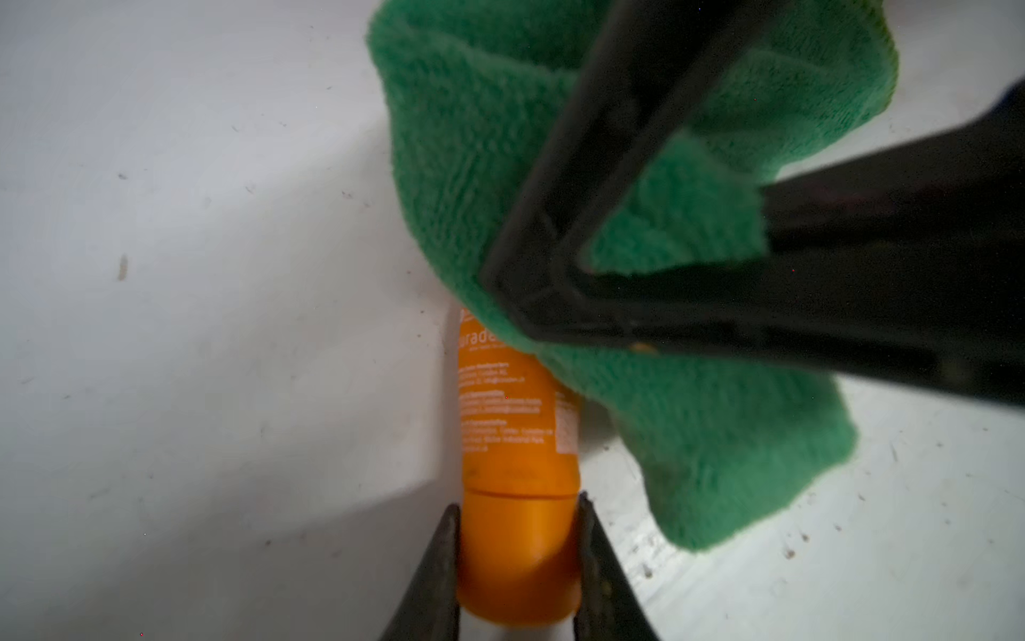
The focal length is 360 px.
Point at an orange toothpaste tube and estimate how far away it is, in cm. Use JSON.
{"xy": [518, 408], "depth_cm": 8.6}
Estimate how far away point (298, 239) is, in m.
0.11
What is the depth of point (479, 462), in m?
0.09
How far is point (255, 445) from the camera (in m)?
0.10
